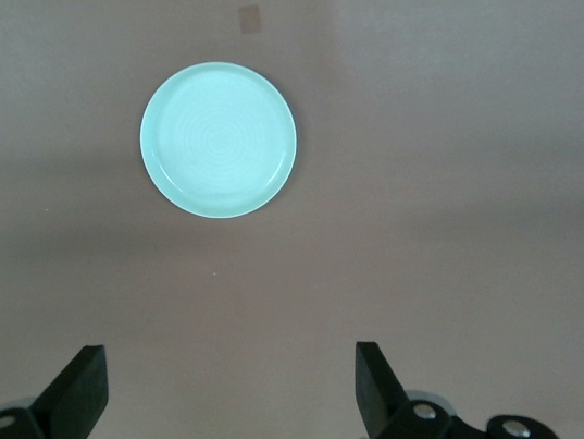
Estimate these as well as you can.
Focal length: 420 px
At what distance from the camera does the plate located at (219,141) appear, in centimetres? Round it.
52 cm

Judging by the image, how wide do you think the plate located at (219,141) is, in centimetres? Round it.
19 cm

